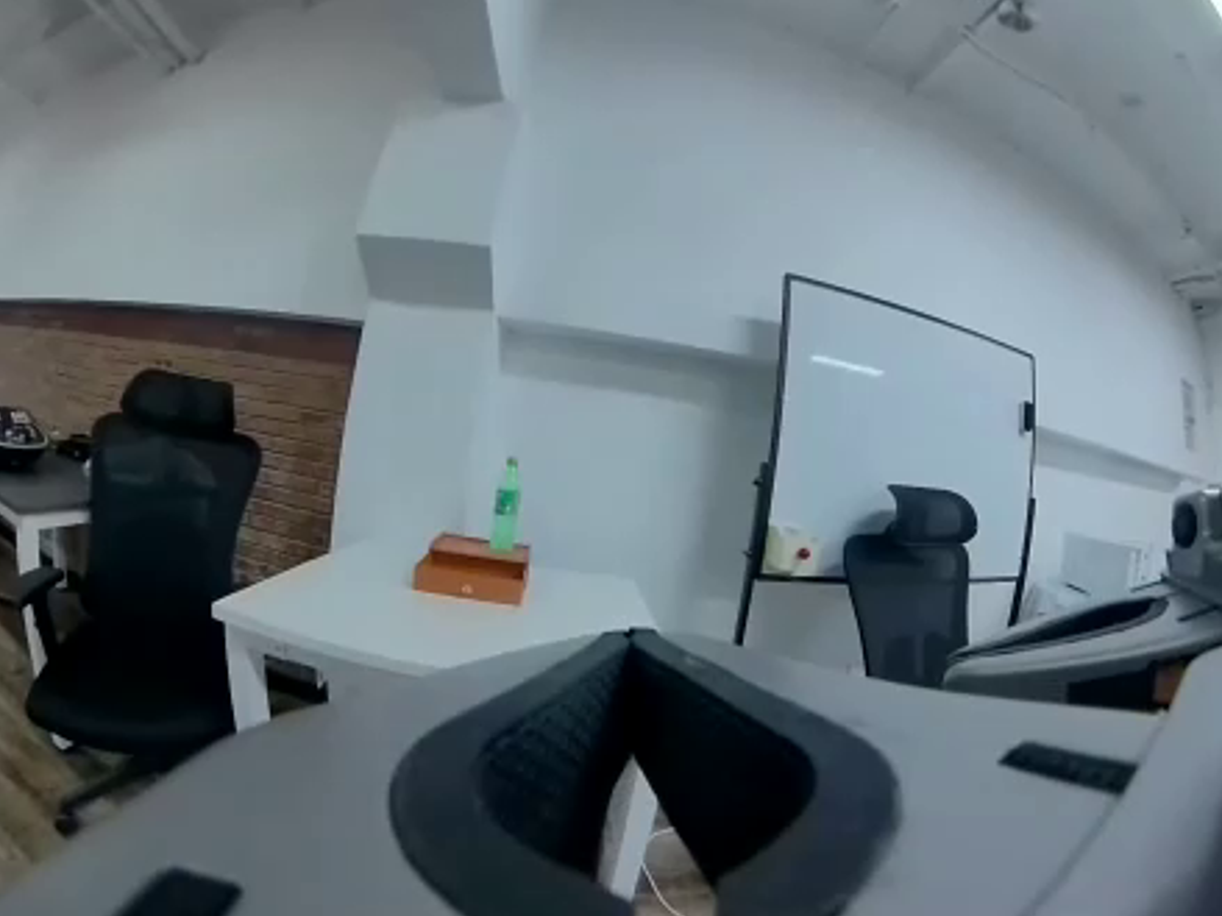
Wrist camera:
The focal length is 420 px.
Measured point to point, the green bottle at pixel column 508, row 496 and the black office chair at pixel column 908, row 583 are 114.1 cm apart.
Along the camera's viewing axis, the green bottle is 101.6 cm out.
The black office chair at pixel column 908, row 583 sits 102.6 cm from the camera.
